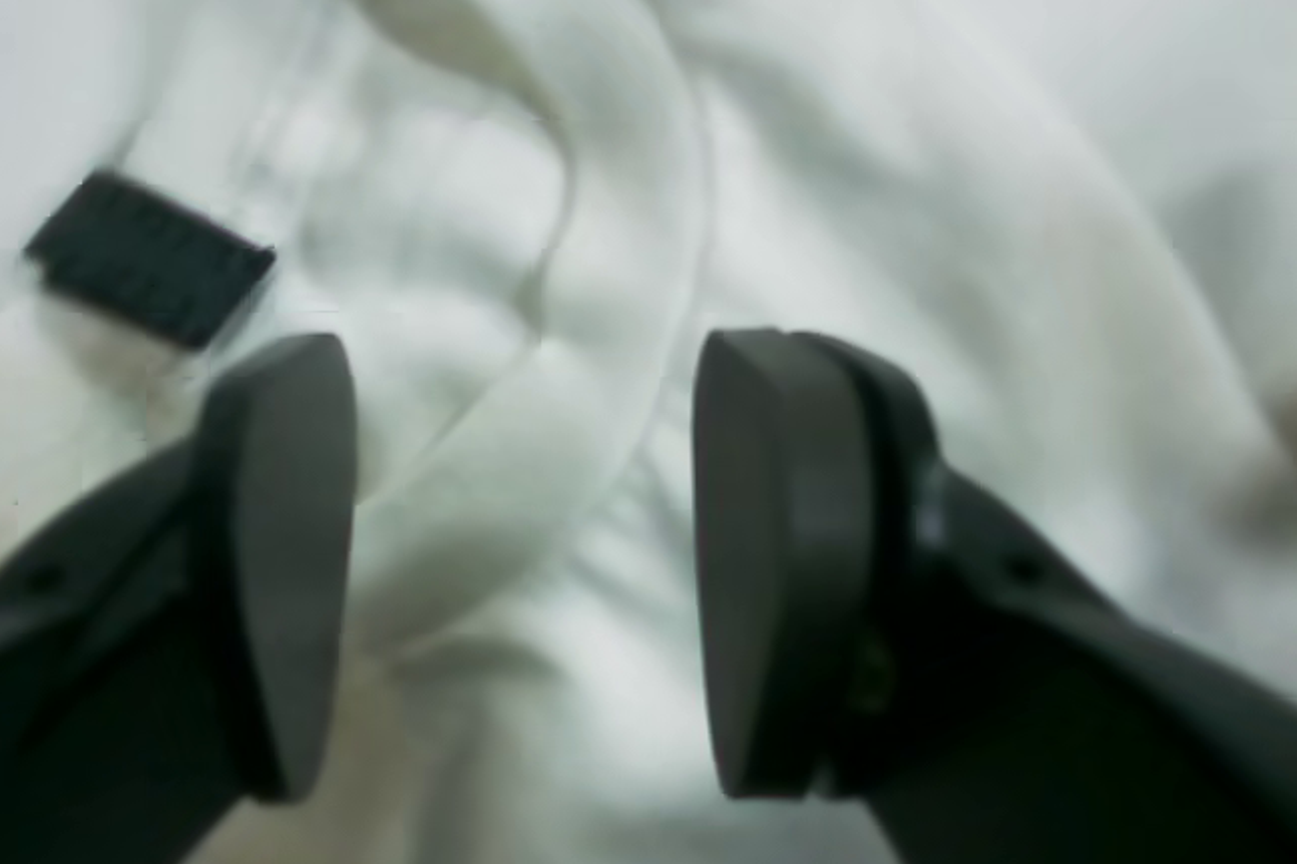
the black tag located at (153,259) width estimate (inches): 1.0
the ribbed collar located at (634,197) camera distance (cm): 19.8
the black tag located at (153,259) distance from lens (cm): 21.4
